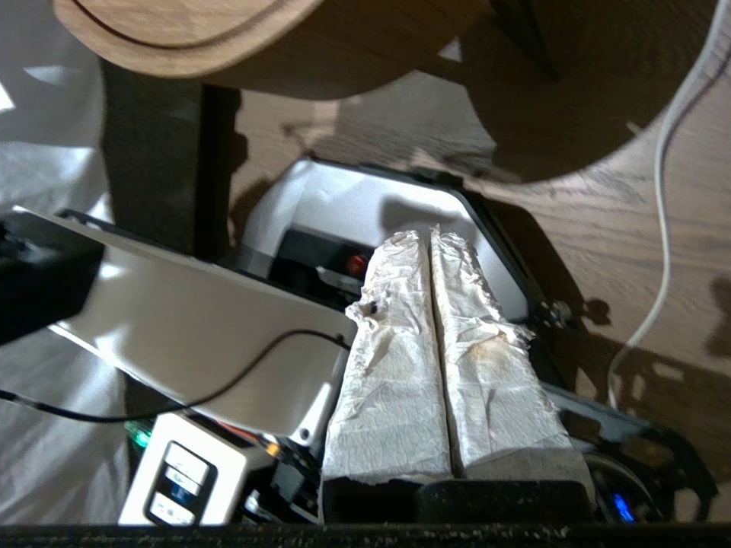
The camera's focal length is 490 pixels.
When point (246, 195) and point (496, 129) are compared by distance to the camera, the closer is point (496, 129).
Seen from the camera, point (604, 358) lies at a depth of 788 mm.
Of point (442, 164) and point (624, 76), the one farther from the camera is point (442, 164).
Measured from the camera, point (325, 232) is 693 mm away.
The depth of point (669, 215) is 686 mm.
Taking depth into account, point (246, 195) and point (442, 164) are 478 mm apart.
